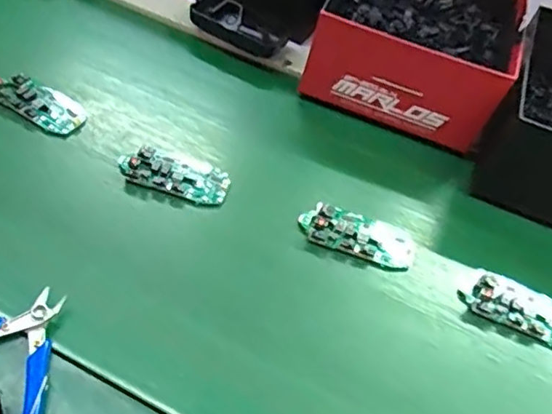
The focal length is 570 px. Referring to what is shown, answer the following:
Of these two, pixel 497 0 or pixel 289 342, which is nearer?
pixel 289 342

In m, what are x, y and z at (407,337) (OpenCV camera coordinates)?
(0.103, 0.104, 0.459)

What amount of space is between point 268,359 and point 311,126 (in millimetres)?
274

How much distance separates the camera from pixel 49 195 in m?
0.471

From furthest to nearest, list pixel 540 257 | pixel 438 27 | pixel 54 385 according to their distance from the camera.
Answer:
1. pixel 438 27
2. pixel 540 257
3. pixel 54 385

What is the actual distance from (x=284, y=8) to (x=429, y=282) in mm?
434

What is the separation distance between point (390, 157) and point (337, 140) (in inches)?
2.40

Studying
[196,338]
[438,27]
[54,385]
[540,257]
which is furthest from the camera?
[438,27]

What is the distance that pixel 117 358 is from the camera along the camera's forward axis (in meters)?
0.414

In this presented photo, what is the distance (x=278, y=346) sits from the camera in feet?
1.496

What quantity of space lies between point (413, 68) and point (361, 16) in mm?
135

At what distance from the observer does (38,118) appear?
1.695 ft

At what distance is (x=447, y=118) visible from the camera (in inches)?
22.89

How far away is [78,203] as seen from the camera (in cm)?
47.6

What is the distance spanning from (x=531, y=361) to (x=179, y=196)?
0.314 m

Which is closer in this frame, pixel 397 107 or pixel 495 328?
pixel 495 328

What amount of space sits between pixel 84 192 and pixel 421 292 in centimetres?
29.9

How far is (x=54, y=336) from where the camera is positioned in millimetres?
400

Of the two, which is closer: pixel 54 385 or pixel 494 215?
pixel 54 385

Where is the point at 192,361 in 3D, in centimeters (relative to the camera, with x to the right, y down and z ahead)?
(-6.6, 12.1, 43.7)

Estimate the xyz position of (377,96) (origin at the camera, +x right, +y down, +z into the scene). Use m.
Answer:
(0.099, -0.109, 0.594)

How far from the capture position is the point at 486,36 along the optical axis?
70.5cm

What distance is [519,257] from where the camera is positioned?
544mm
